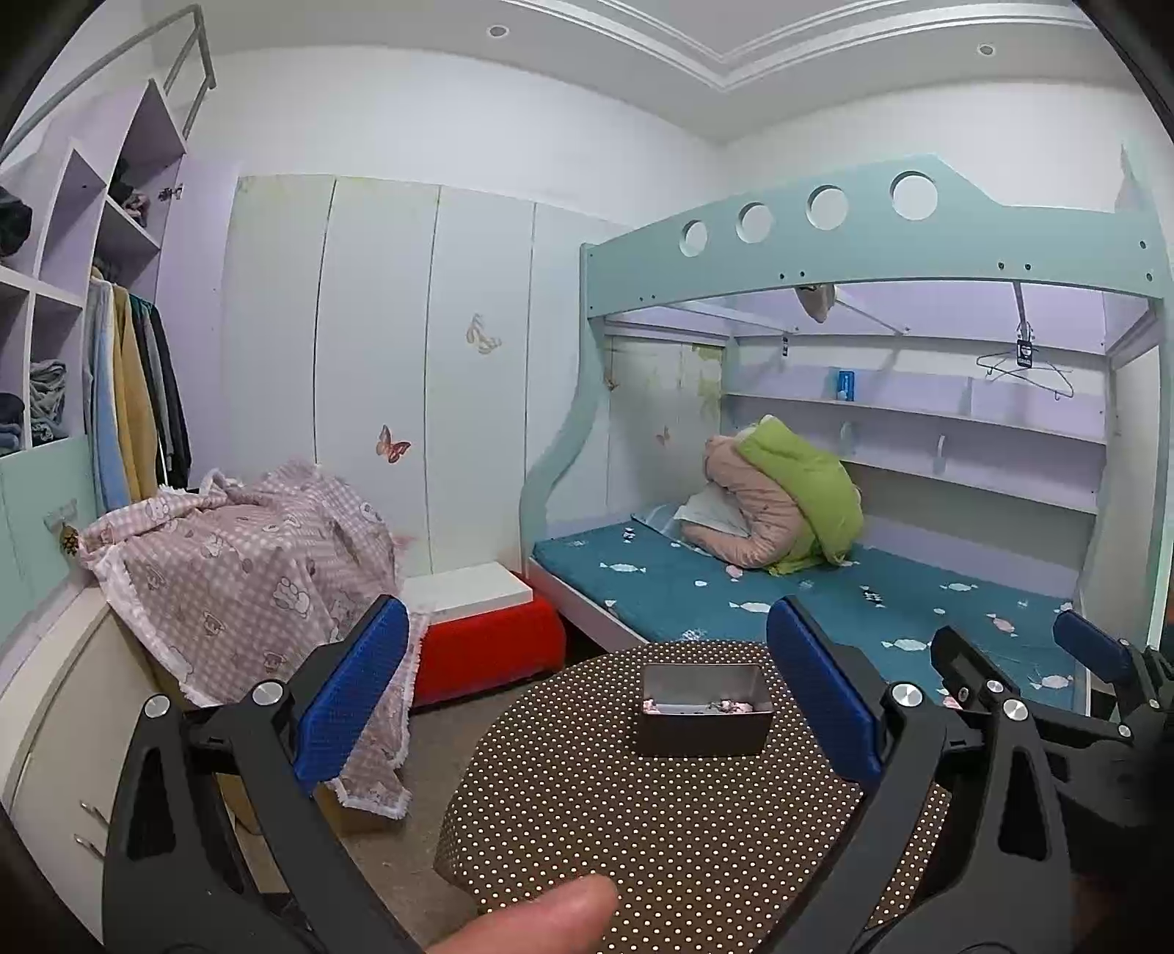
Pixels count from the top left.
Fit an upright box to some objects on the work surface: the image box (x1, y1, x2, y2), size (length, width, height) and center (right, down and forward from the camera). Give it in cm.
1. dark rectangular box: [635, 663, 773, 757], [16.4, 9.6, 6.6], [13.8, 26.8, 45.0] cm

